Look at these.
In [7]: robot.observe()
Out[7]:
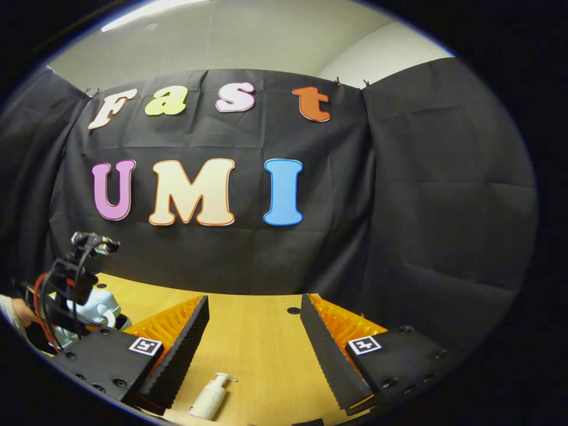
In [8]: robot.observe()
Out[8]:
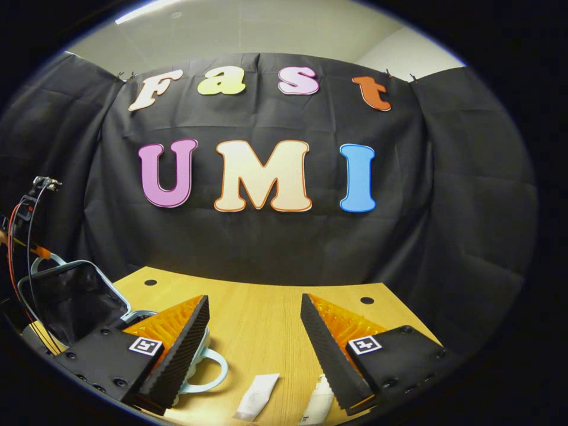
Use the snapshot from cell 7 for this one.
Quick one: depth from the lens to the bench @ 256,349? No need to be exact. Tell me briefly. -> It's about 390 millimeters away.
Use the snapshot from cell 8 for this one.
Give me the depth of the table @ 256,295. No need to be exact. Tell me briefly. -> About 646 millimeters.
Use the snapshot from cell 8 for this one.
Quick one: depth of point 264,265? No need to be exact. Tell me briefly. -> Estimated at 776 millimeters.
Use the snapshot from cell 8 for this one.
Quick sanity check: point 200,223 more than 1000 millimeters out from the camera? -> no
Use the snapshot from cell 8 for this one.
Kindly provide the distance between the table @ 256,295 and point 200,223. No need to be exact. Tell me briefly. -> Around 408 millimeters.
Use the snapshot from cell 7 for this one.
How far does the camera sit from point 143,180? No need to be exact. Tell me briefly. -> Its depth is about 688 millimeters.
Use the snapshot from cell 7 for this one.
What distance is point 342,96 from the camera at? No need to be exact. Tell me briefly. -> 921 millimeters, roughly.
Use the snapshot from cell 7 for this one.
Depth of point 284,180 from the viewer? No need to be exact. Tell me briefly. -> The camera is 835 millimeters from point 284,180.
